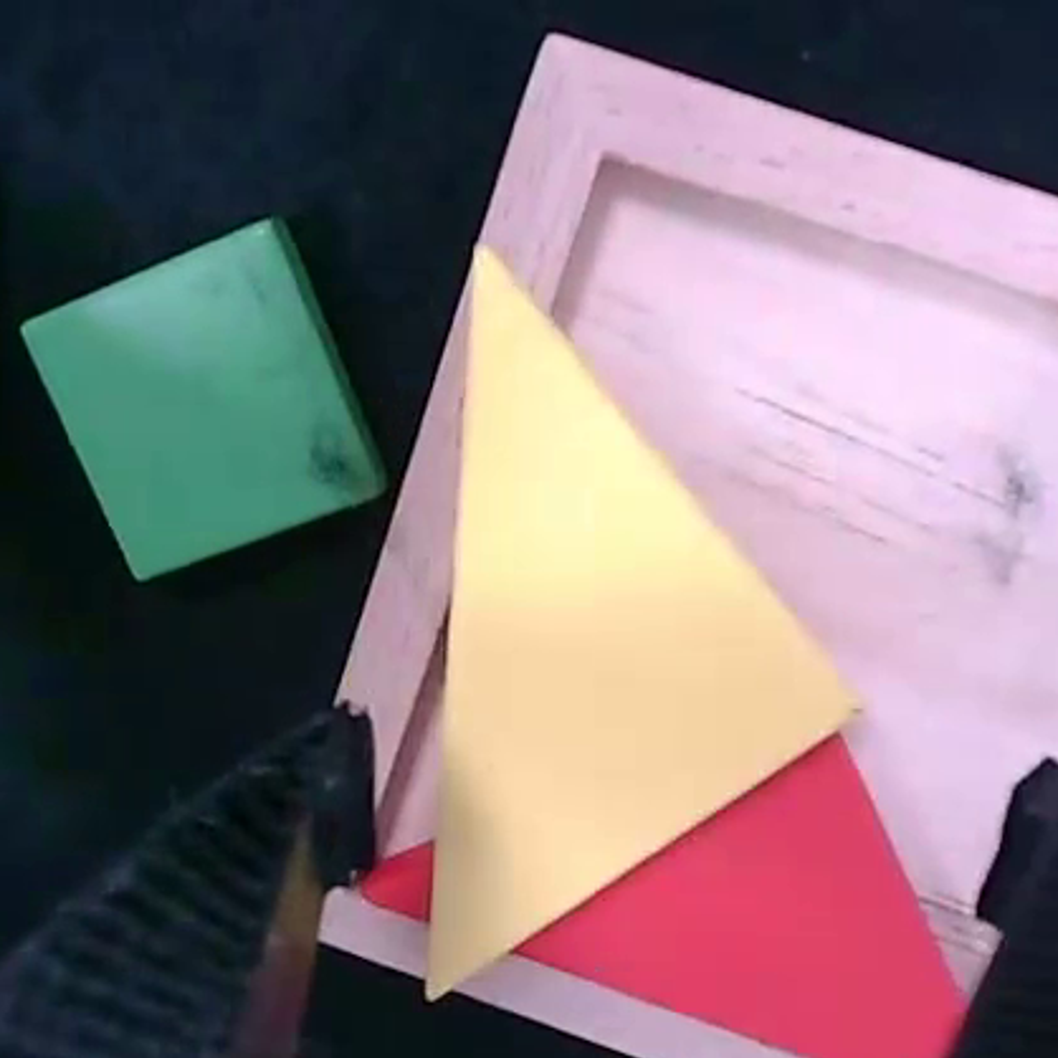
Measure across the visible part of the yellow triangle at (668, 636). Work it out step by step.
Physical size ≈ 4.5 cm
Edges: (452, 623), (816, 646)
Size in pixels = sqrt((816 - 452)^2 + (646 - 623)^2) = 365 px
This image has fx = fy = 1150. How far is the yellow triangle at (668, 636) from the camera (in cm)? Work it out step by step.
Depth = focal length * physical size / size in pixels = 1150 * 4.5 / 365 = 14.2 cm
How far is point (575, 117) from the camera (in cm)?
13.0
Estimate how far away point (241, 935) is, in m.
0.09
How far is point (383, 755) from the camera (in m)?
0.16
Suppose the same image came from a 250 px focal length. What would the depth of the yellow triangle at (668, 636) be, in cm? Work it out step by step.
Depth = focal length * physical size / size in pixels = 250 * 4.5 / 365 = 3.1 cm
